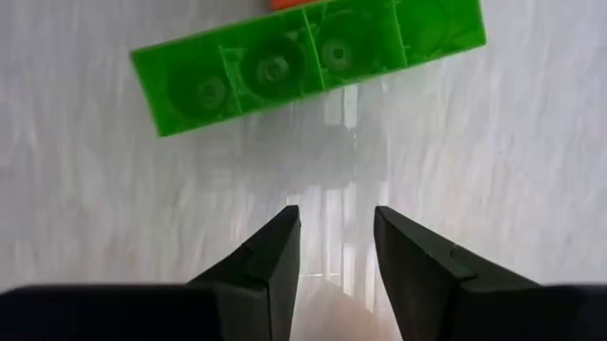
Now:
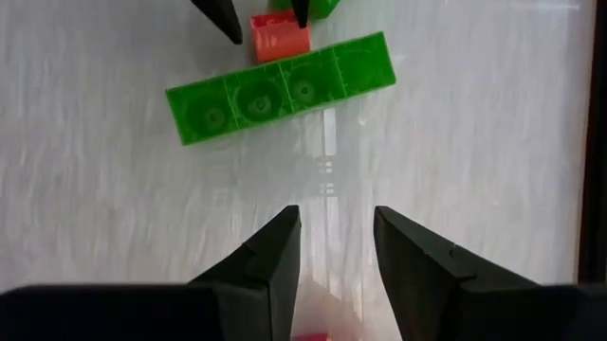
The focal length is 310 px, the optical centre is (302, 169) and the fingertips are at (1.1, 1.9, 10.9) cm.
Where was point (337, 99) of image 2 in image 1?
[391, 70]
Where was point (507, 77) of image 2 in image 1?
out of view
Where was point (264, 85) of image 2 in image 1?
[280, 43]
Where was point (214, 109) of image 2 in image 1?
[211, 78]
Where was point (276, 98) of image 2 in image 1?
[297, 62]
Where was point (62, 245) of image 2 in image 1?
[20, 251]
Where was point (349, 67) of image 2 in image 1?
[406, 18]
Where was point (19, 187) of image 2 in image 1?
out of view
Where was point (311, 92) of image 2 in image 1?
[347, 57]
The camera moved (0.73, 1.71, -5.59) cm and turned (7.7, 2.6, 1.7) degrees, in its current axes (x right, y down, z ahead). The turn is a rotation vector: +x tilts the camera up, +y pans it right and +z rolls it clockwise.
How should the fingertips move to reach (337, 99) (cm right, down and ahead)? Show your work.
In image 1: (391, 70)
Lens distortion: small
Without the rotation = (391, 70) rotated by (-7.7, -2.6, -1.7) degrees = (371, 113)
Parallax in x = 371 - 337 = 34 px
Pixels from centre = 371 - 302 = 69 px
Depth = (focal length * move right - pixels from centre * move ahead) / parallax = (310 * 0.73 - 69 * (-5.59)) / 34 = (226.3 - (-385.71)) / 34 = 612.01 / 34 = 18.0 cm
Right of the camera = (x - centre x) * depth / focal length = (337 - 302) * 18.0 / 310 = 2.0 cm
Down from the camera = (y - centre y) * depth / focal length = (99 - 169) * 18.0 / 310 = -4.1 cm
From the fingertips = (right, down, depth) - fingertips = (2.0, -4.1, 18.0) - (1.1, 1.9, 10.9) = (0.9, -6.0, 7.1) cm
Between the fingers? no
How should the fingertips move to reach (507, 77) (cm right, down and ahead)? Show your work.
In image 1: out of view, so can't triangulate
Estimated depth: about 23.0 cm
Right of the camera: about 15.4 cm
Down from the camera: about -7.0 cm
From the fingertips = (right, down, depth) - fingertips = (15.4, -7.0, 23.0) - (1.1, 1.9, 10.9) = (14.3, -8.9, 12.1) cm
Between the fingers? no
